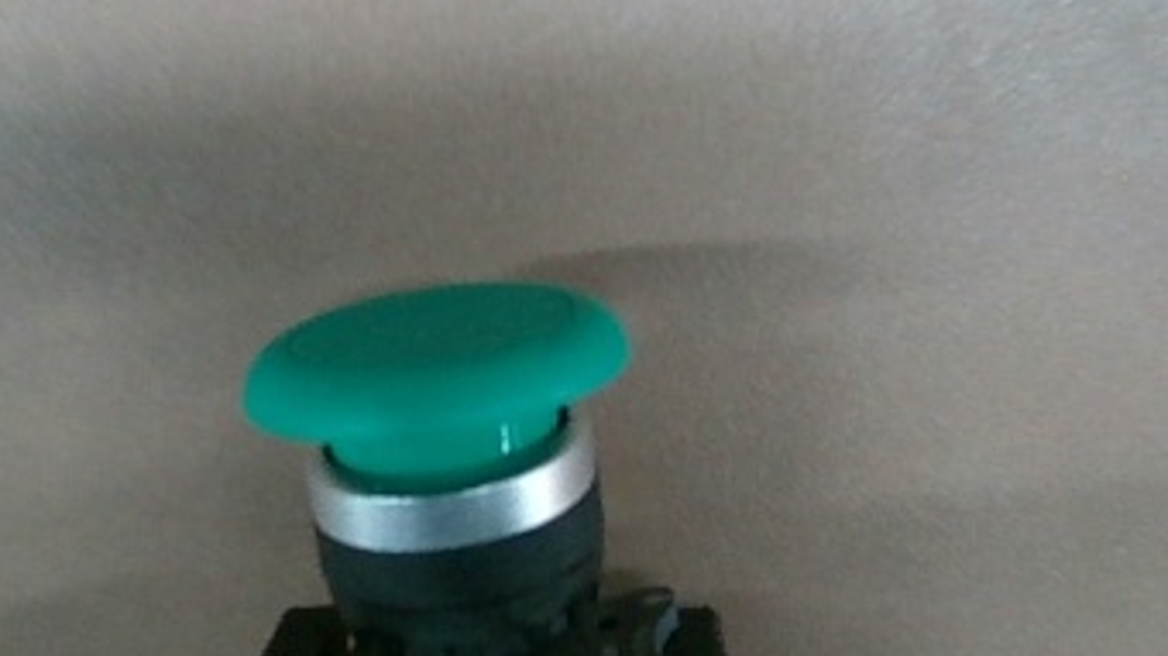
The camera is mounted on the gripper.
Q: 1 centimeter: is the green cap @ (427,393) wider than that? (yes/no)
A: Yes
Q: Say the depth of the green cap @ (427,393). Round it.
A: Somewhere near 0.12 meters.
